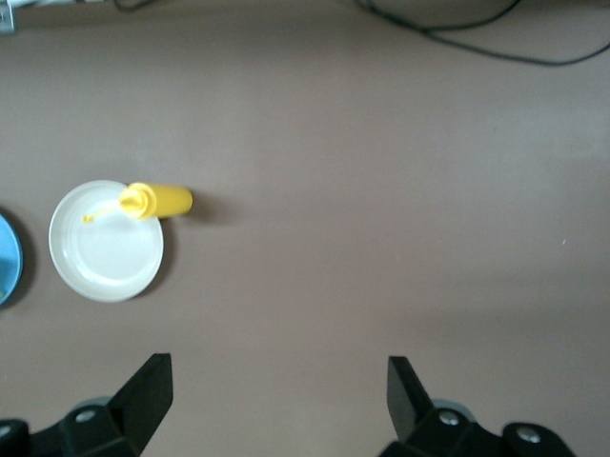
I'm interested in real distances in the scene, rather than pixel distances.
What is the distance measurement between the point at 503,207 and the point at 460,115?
15.9cm

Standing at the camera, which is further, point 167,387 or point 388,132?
point 388,132

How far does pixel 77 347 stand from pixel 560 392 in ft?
2.72

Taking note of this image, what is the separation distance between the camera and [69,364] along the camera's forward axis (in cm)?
65.8

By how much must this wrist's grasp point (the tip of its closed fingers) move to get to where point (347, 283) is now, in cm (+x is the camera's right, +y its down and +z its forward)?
(7.7, 2.8, 44.4)

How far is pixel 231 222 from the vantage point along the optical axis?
0.61 meters

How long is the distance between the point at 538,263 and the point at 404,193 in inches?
9.50

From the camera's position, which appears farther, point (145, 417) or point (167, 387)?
point (167, 387)

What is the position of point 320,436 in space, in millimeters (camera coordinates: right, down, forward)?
(23, 359, 636)

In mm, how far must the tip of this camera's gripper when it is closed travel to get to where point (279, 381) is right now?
511

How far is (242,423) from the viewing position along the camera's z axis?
25.35 inches

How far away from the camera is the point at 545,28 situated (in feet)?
1.82

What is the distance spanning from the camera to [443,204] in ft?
1.92

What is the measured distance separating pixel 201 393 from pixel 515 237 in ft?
1.93

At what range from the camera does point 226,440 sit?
0.65 metres

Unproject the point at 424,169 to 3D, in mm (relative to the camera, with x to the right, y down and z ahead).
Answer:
(186, -95, 584)

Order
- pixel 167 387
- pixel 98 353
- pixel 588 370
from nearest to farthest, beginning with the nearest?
pixel 167 387, pixel 588 370, pixel 98 353

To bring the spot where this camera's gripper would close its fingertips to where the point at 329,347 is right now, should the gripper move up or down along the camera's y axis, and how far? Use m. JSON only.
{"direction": "down", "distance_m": 0.137}

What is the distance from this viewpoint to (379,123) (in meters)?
0.58

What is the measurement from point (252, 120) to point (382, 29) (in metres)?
0.25

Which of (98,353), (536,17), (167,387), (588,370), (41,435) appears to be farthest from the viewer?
(98,353)

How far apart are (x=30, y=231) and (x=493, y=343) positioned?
0.81m

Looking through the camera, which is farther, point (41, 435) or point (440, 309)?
point (440, 309)

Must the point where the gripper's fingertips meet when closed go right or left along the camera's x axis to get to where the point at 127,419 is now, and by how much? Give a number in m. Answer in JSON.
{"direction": "left", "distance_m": 0.045}

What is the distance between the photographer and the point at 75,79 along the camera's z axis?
614 millimetres

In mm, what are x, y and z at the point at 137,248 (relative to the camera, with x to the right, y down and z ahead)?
(-287, 32, 622)

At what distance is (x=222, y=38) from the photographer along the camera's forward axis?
23.21 inches
